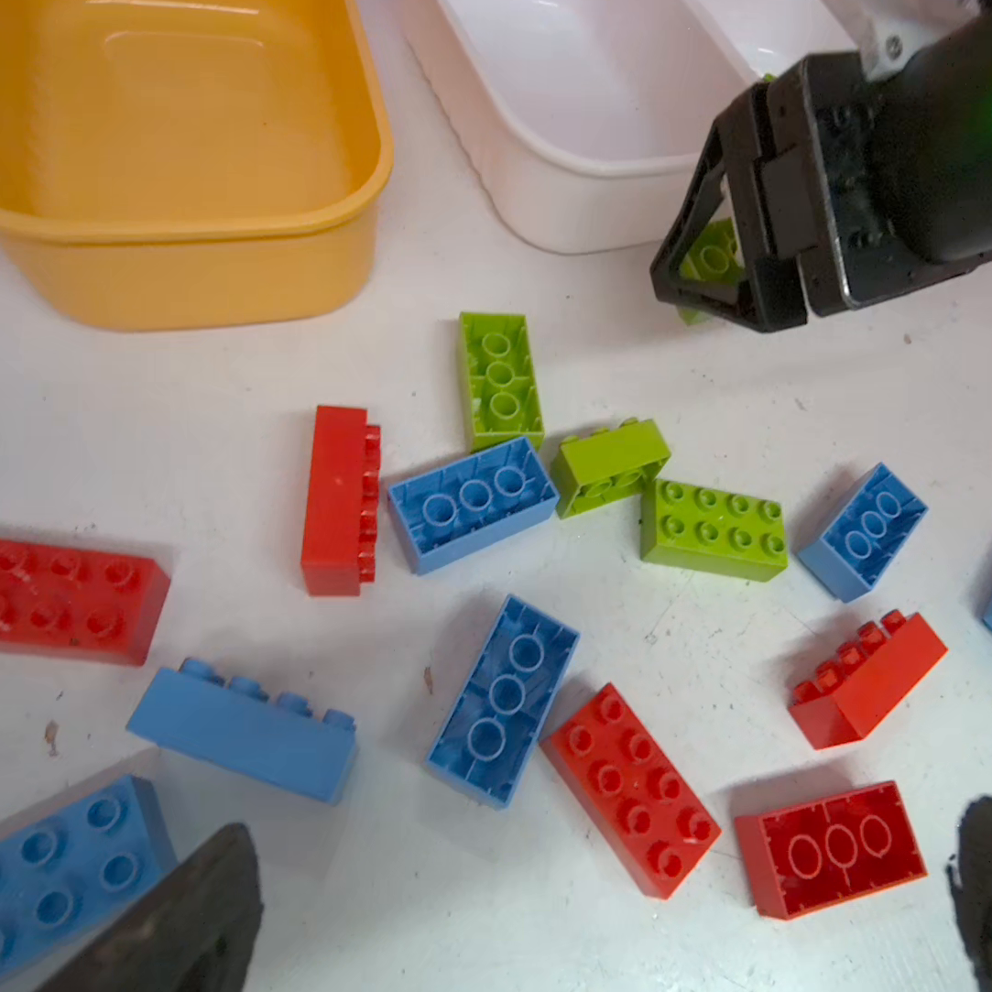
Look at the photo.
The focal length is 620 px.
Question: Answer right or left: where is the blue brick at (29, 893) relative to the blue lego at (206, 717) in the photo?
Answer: left

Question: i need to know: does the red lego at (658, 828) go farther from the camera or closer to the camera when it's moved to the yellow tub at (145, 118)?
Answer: farther

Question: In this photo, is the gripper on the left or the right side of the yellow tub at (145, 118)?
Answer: right

